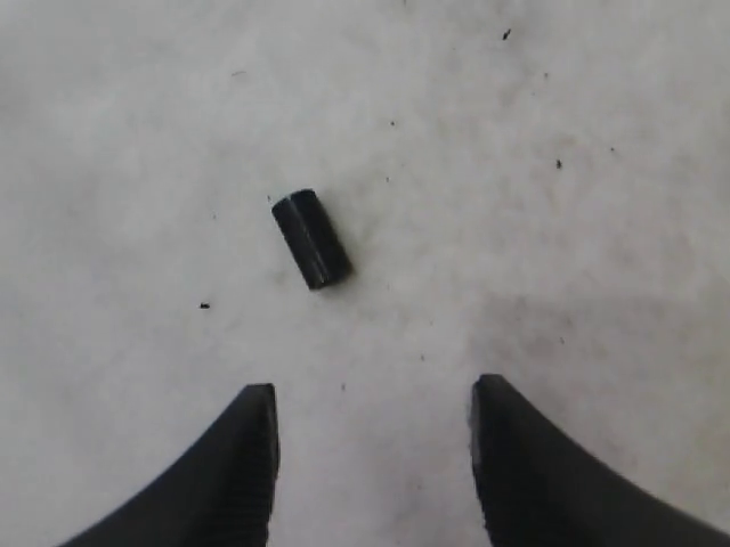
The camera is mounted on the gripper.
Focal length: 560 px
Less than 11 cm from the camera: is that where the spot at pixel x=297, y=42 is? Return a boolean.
False
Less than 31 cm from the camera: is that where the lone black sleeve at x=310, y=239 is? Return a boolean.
True
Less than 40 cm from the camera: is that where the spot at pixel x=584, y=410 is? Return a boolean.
True
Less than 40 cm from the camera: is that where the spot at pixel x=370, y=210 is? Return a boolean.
True
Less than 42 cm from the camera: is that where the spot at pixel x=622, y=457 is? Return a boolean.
True
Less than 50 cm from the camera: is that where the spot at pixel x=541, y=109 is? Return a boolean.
True
